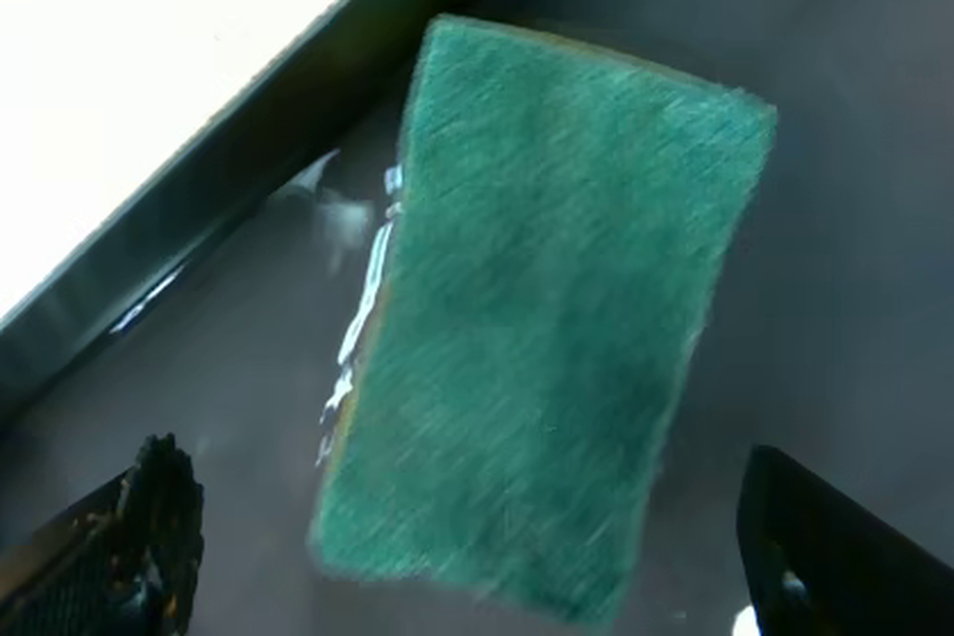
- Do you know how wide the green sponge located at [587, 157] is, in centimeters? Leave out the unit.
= 4.8
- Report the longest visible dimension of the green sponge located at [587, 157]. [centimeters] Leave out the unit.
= 9.0
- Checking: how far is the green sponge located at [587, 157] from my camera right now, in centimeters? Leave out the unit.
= 11.0
